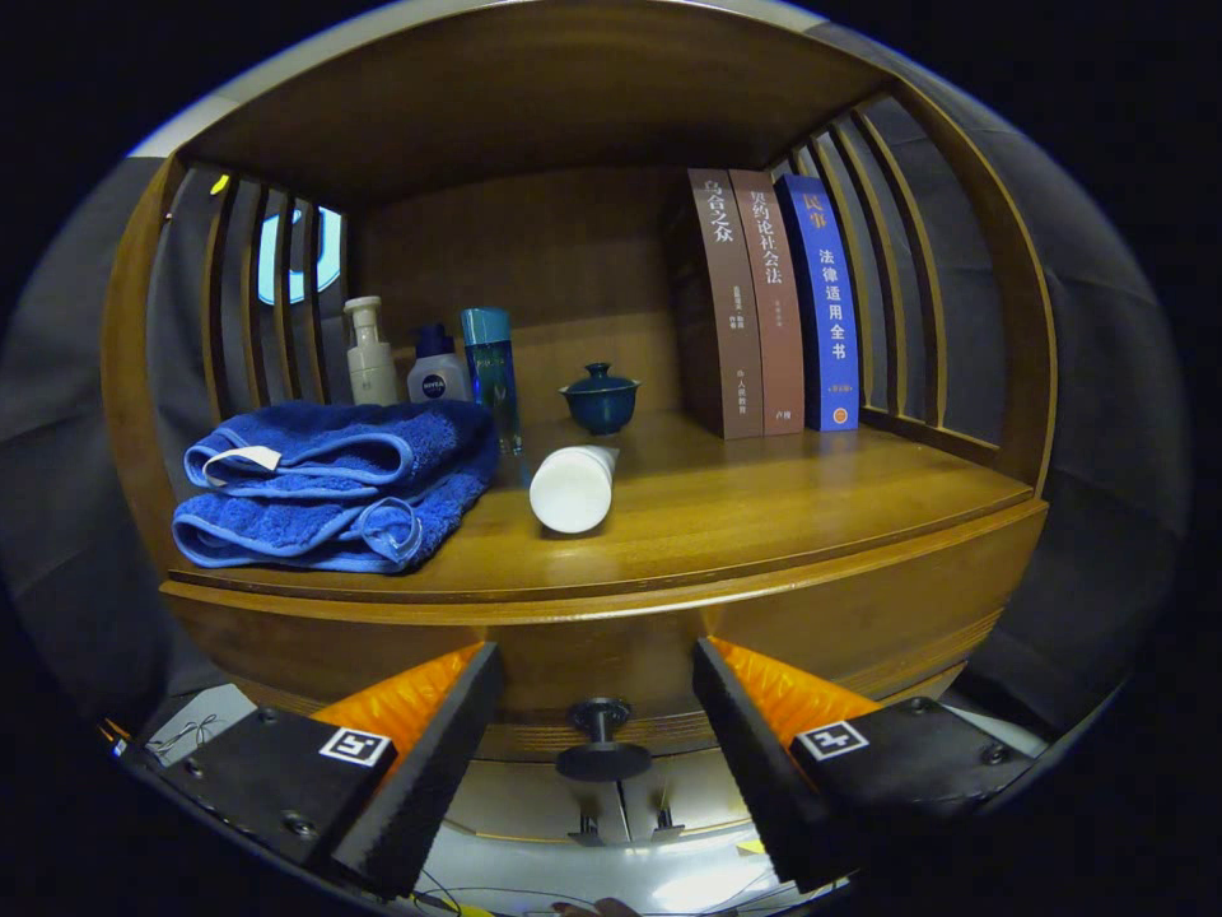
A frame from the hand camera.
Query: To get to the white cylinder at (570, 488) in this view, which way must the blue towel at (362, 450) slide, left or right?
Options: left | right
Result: right
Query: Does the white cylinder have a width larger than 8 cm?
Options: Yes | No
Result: No
